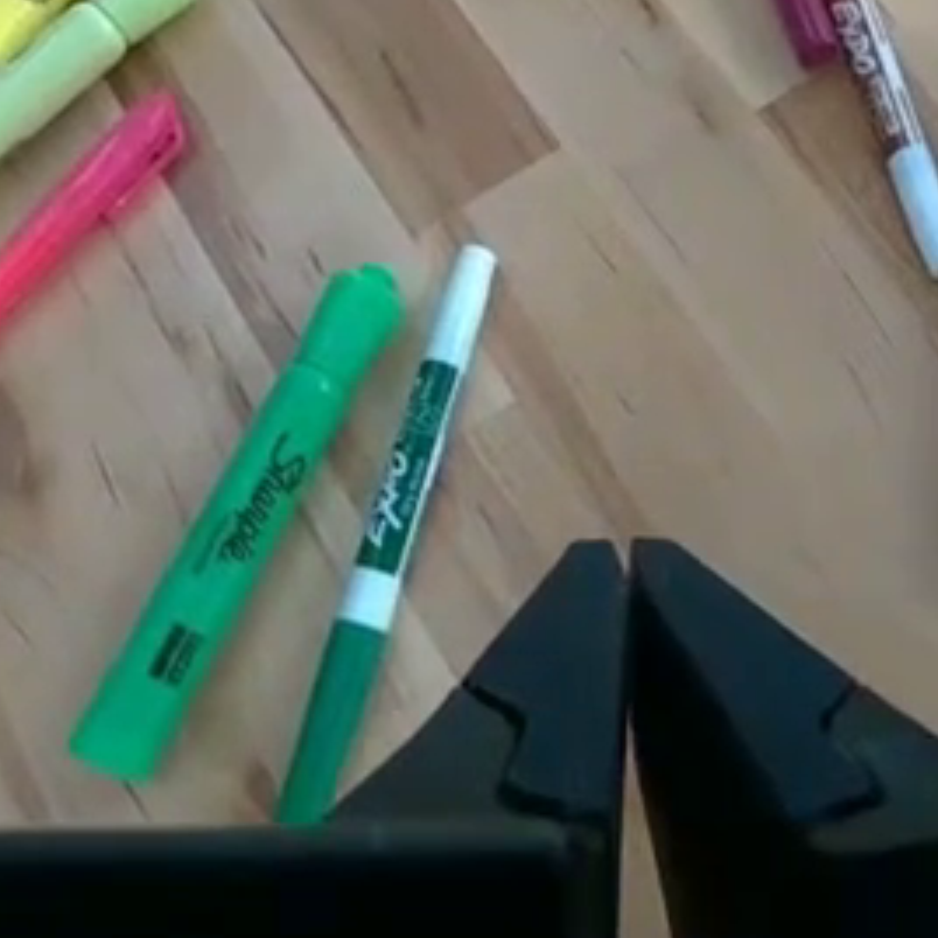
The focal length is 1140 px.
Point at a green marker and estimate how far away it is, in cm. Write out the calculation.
Position in the image: (190, 617)
Edges: (105, 768), (384, 266)
Apparent size = √((384 − 105)² + (768 − 266)²) = 574 px
Real size ≈ 12.0 cm
Distance from the camera = focal length × real size / apparent size = 1140 × 12.0 / 574 = 23.8 cm
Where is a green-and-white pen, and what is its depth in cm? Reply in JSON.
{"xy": [351, 663], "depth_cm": 23.3}
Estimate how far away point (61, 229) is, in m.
0.274
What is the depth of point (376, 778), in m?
0.061
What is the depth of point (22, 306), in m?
0.276
